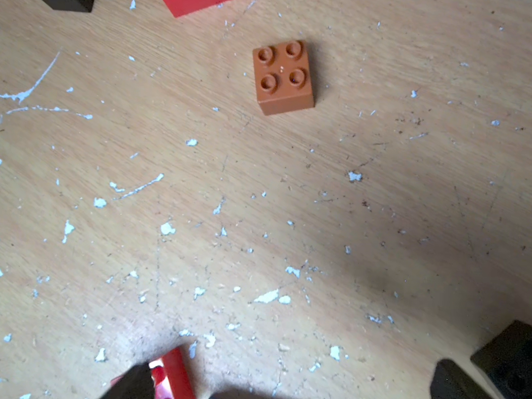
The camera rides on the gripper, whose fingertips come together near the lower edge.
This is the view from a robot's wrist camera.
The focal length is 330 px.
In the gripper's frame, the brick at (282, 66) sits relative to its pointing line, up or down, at 6 centimeters up.
